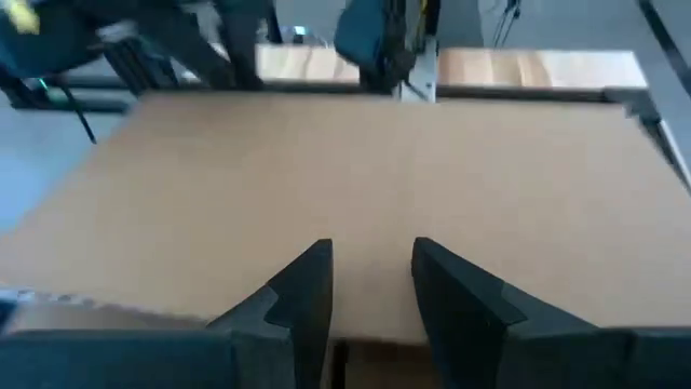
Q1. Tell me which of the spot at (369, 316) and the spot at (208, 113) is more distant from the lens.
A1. the spot at (208, 113)

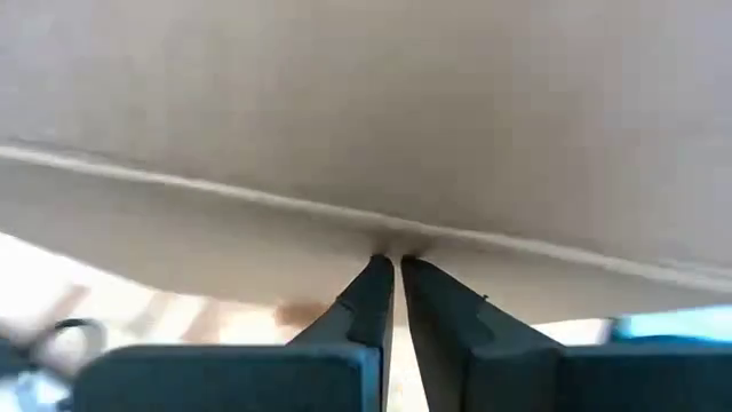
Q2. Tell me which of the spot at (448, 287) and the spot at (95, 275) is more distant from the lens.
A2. the spot at (95, 275)

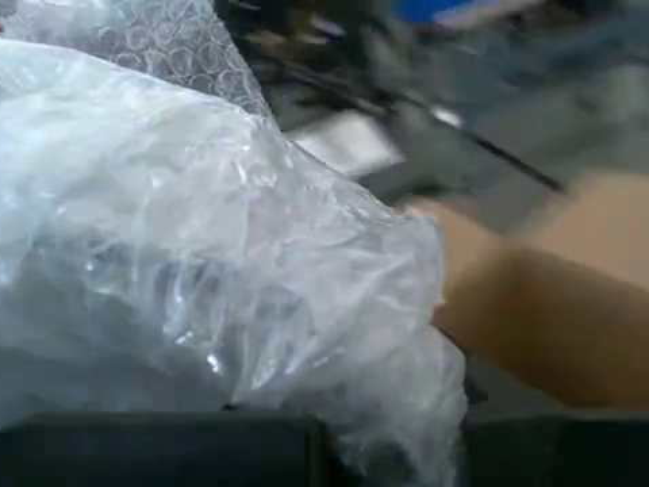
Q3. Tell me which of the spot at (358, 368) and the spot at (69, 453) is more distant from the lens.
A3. the spot at (358, 368)

